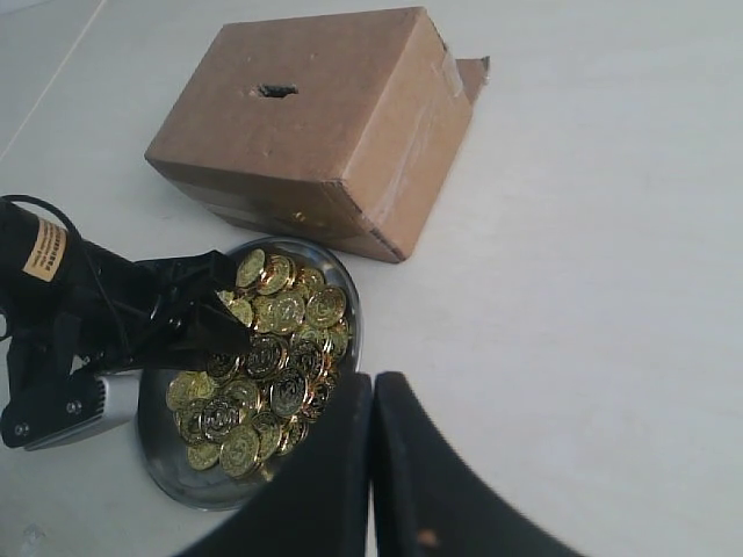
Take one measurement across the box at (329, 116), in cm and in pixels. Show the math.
True size ≈ 21.6 cm
Edges: (202, 59), (448, 170)
Size in pixels = √((448 − 202)² + (170 − 59)²) = 270 px
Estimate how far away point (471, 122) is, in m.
0.445
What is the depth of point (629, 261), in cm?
33.8
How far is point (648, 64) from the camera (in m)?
0.396
